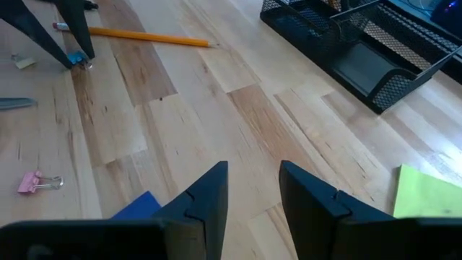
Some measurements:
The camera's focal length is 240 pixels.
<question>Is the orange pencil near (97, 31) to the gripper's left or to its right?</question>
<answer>Left.</answer>
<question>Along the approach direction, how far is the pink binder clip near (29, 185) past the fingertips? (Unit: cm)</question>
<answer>4.4 cm.</answer>
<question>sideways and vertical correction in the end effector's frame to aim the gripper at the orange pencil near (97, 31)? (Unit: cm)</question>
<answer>Left by 17.2 cm, up by 6.9 cm.</answer>
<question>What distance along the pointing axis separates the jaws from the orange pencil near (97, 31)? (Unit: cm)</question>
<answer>19.7 cm.</answer>
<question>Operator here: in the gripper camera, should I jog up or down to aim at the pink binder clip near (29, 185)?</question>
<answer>Down.</answer>
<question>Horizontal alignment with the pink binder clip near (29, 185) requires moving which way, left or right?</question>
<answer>Left.</answer>
